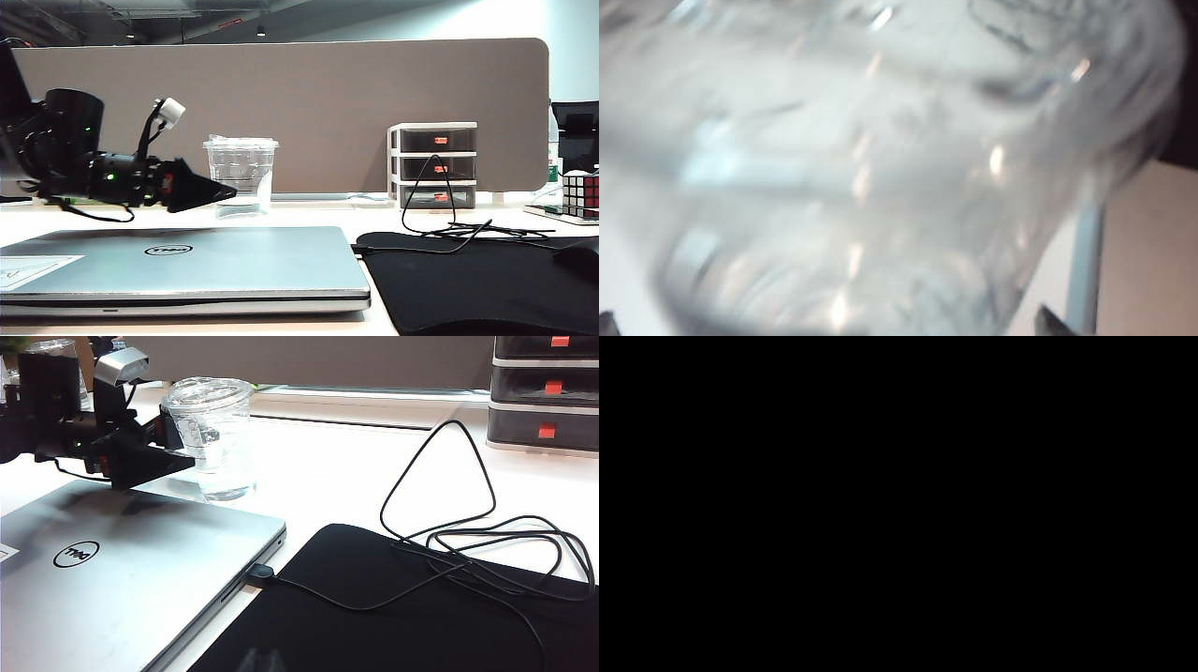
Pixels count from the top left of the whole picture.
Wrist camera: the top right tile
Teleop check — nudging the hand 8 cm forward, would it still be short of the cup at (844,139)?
yep
